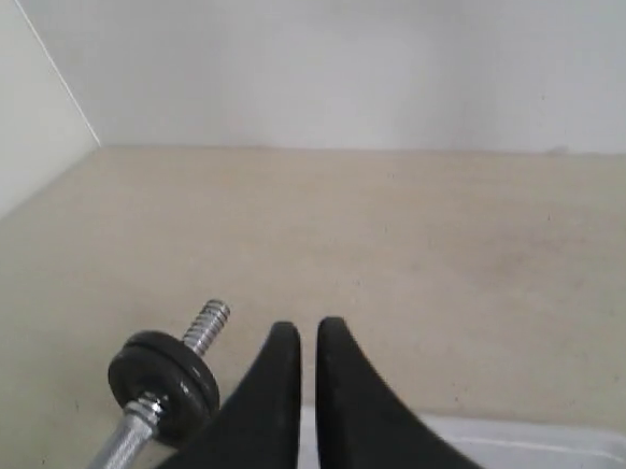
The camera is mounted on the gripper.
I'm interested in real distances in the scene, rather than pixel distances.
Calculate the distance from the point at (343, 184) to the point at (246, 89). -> Around 19.8 cm, point to point.
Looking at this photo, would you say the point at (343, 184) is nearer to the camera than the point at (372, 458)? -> no
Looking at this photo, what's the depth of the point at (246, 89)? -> I'd estimate 73.3 cm.
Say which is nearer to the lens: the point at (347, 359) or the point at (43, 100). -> The point at (347, 359) is closer to the camera.
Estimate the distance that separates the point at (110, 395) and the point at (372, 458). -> roughly 49.4 cm
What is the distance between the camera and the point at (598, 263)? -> The camera is 46.9 cm from the point at (598, 263).
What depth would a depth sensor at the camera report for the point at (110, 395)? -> The point at (110, 395) sits about 50.4 cm away.
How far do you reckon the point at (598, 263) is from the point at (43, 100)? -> approx 83.0 cm
